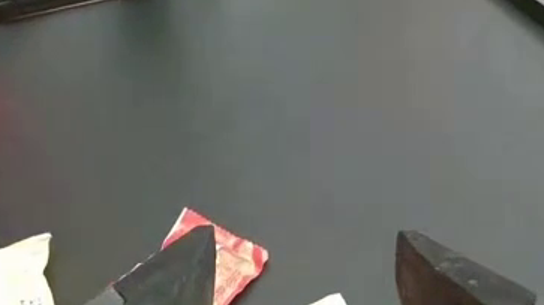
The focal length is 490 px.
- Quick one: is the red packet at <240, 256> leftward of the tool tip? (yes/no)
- yes
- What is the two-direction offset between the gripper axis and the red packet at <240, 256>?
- 2.9 centimetres to the left, 11.0 centimetres down
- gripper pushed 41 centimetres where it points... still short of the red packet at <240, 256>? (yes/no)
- no
